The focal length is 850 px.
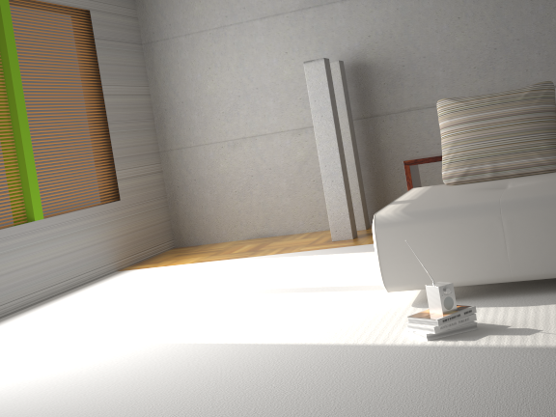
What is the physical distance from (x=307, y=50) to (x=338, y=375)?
5.66 metres

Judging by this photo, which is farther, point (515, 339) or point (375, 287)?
point (375, 287)

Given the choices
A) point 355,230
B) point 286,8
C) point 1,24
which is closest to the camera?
point 1,24

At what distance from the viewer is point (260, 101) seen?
9044 mm

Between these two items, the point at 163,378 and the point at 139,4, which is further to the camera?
the point at 139,4

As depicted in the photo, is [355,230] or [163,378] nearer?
[163,378]

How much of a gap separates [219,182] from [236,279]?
2.80 meters

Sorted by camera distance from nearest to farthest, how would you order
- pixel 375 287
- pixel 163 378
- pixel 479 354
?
1. pixel 479 354
2. pixel 163 378
3. pixel 375 287

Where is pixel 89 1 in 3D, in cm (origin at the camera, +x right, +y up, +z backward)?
(-189, 207, -833)

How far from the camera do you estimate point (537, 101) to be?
5.87 metres

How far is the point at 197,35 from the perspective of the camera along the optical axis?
30.0 ft

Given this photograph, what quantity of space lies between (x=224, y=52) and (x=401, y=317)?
5202mm

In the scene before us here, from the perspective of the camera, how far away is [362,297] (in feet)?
17.1

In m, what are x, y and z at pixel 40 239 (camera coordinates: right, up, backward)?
(-2.00, -0.27, -7.06)

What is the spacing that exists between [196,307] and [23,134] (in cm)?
241

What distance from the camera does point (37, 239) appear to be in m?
7.02

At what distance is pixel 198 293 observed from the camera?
623cm

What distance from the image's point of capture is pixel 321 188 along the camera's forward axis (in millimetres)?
8963

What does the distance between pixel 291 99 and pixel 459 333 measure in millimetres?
5218

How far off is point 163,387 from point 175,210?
5.72 m

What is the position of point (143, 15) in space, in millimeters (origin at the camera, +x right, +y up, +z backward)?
(-1500, 2146, -9319)

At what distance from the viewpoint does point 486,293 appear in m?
4.82

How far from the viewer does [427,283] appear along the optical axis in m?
4.72
